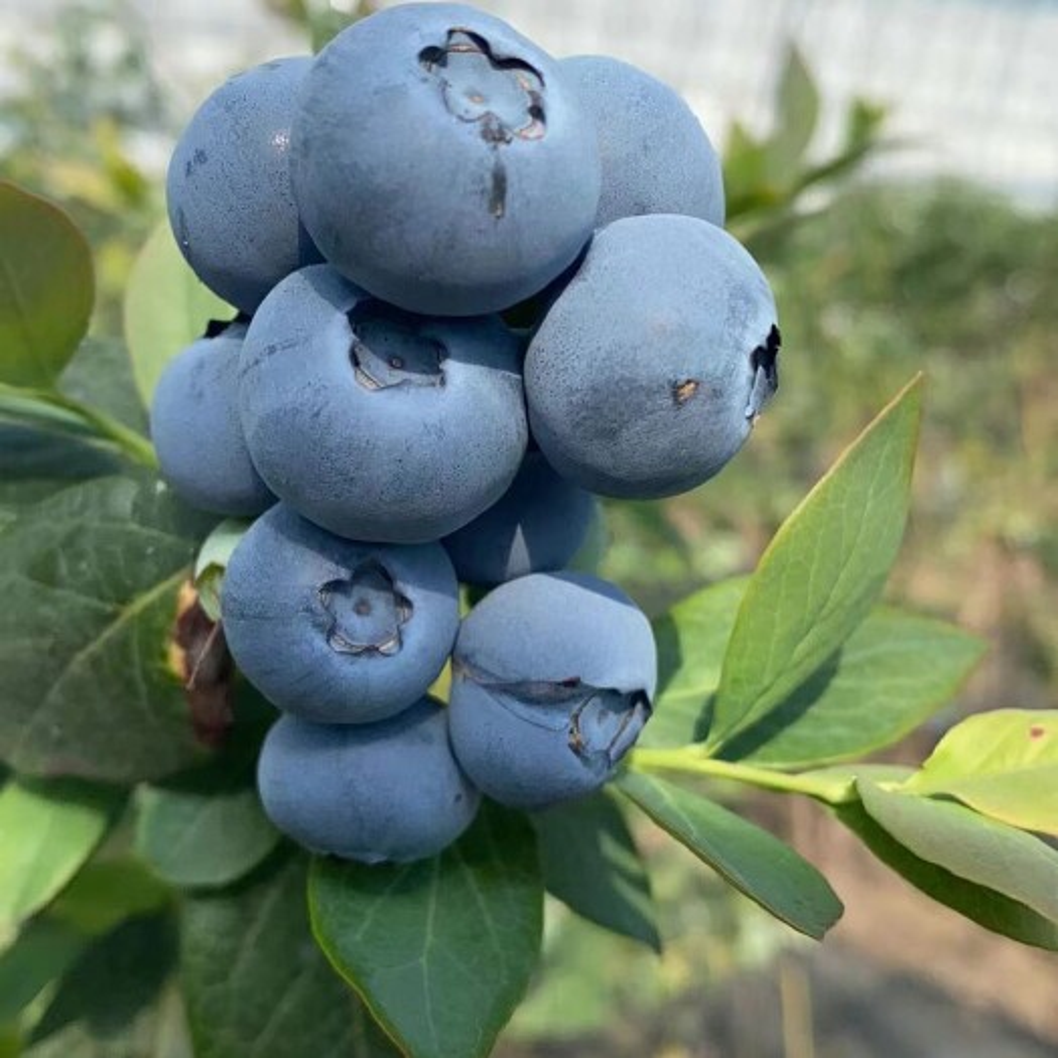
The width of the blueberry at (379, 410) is nineteen millimetres.
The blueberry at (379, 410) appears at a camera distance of one hundred nineteen millimetres.
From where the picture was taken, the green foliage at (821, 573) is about one hundred forty-two millimetres away.
